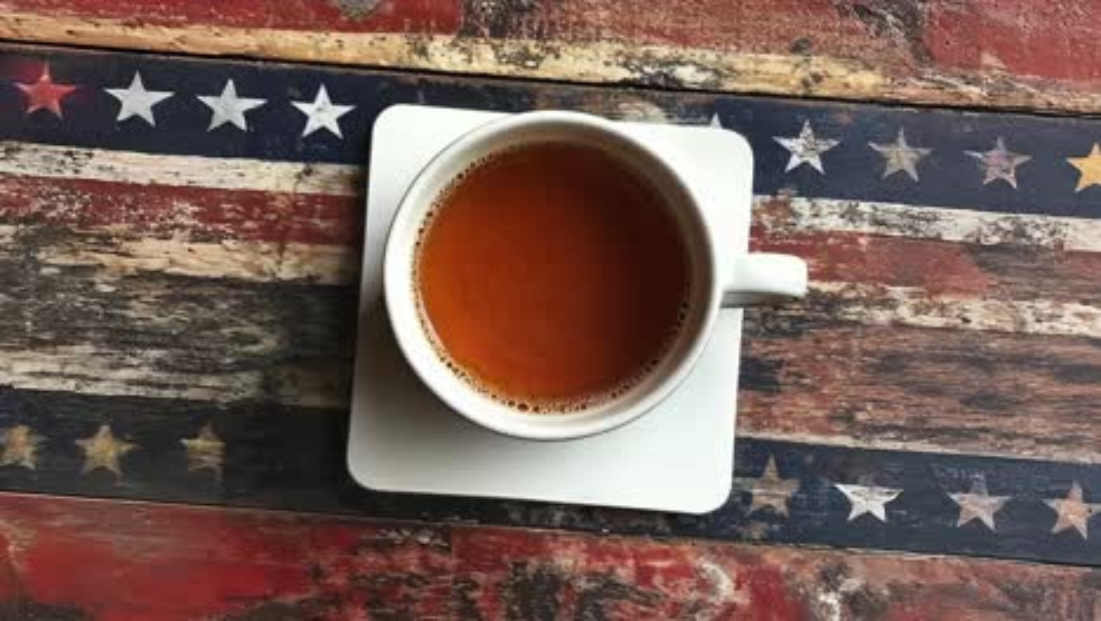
Depth of the white square saucer at 546,469 from the viewer?
A. 66.9 cm
B. 104.0 cm
C. 43.0 cm
A.
From the white square saucer at 546,469, how far is the white cup at 695,238?
A. 56.4 cm
B. 15.4 cm
C. 29.5 cm
D. 8.1 cm
D.
what is distance of the cup handle at 765,281 to the camera
A. 15.9 cm
B. 63.6 cm
C. 127.0 cm
D. 31.8 cm
B.
What depth would a depth sensor at the camera report for the white cup at 695,238?
A. 117.2 cm
B. 64.1 cm
C. 35.1 cm
D. 19.2 cm
B.
If I drew a straight line from the cup handle at 765,281 to the surface at 596,184, how long would it be?
A. 1.9 cm
B. 3.2 cm
C. 9.2 cm
D. 5.5 cm
D.
Tell me how far into the scene the surface at 271,130 sits, measured from the camera.
A. 68.5 cm
B. 99.4 cm
A.
At what distance from the camera does the surface at 746,102 appear?
A. 35.5 cm
B. 133.4 cm
C. 68.8 cm
C.
